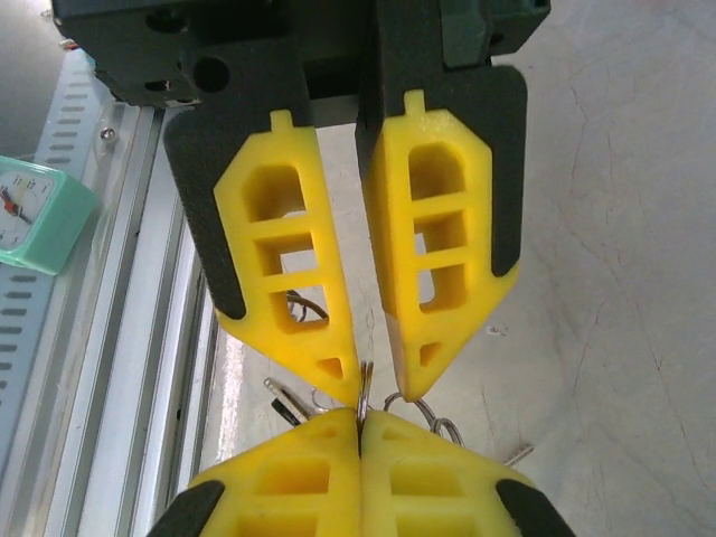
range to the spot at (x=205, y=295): 27.4 centimetres
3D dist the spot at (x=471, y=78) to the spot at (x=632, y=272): 23.7 centimetres
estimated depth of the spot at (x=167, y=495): 23.8 centimetres
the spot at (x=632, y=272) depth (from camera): 26.1 centimetres
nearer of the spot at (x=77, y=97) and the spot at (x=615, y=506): the spot at (x=615, y=506)
